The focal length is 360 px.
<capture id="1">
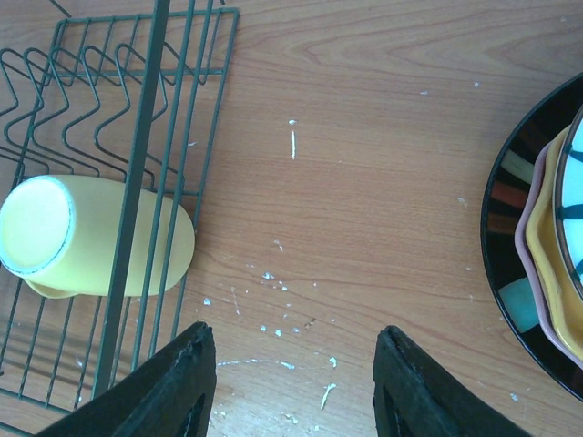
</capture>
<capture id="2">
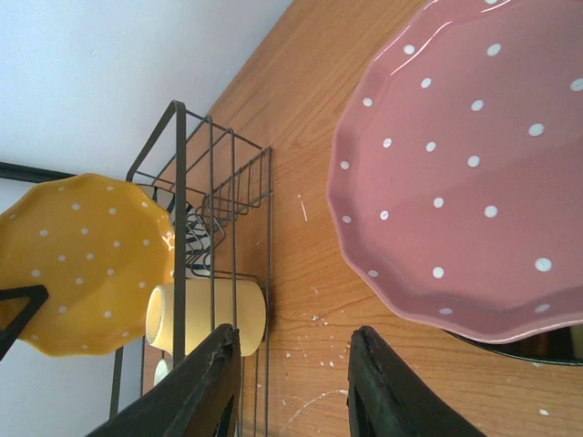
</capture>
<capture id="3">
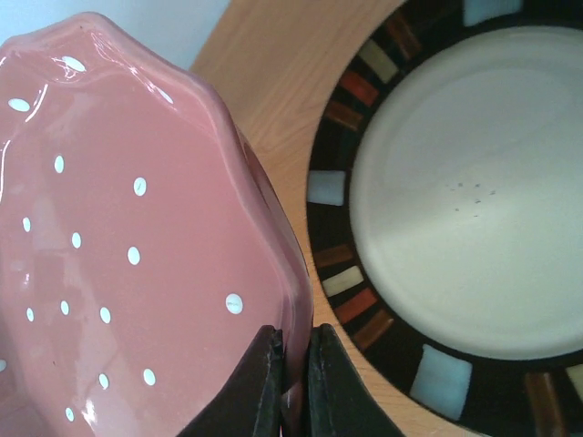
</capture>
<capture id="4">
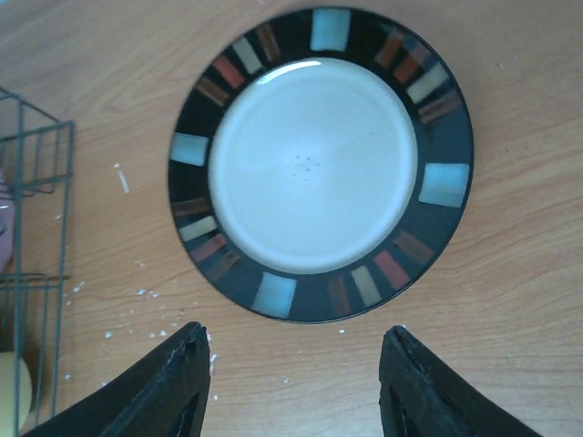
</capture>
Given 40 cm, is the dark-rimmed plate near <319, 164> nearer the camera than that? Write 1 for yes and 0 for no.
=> 1
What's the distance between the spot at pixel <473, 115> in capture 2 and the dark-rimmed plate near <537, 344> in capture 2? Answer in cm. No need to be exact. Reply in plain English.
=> Around 12 cm.
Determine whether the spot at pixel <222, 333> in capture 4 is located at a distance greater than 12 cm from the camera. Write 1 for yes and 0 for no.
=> 1
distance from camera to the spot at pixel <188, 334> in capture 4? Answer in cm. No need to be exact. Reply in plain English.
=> Roughly 8 cm from the viewpoint.
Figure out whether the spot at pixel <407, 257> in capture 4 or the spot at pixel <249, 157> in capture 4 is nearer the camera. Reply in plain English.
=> The spot at pixel <407, 257> in capture 4, by the look of it.
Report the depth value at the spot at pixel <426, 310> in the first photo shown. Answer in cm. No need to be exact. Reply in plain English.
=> Somewhere near 24 cm.
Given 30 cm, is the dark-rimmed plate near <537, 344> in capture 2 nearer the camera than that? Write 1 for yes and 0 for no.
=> 1
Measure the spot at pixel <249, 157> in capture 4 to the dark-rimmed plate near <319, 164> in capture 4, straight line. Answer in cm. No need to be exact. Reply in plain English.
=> ~6 cm
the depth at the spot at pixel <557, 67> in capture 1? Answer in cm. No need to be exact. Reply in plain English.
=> It's roughly 24 cm from the lens.
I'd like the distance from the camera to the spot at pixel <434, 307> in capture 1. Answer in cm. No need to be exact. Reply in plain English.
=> 24 cm from the camera.
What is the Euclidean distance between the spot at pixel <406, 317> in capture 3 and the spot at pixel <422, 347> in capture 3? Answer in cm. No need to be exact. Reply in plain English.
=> Around 2 cm.
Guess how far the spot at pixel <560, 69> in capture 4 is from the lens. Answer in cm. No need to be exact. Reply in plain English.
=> Estimated at 22 cm.
